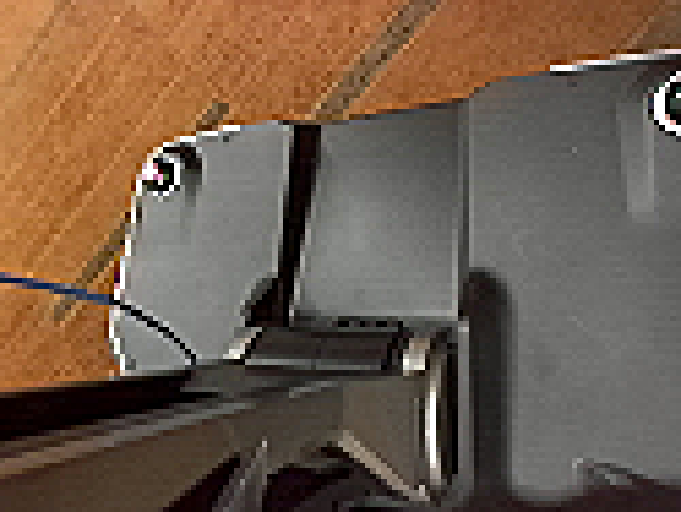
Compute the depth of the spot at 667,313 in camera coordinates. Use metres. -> 0.360 m.
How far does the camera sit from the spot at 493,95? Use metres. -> I'd estimate 0.440 m.
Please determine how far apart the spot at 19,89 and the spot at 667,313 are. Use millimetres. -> It's about 1312 mm.
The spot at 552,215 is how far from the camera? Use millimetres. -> The depth is 402 mm.
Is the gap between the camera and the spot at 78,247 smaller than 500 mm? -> no
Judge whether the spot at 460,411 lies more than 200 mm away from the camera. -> yes
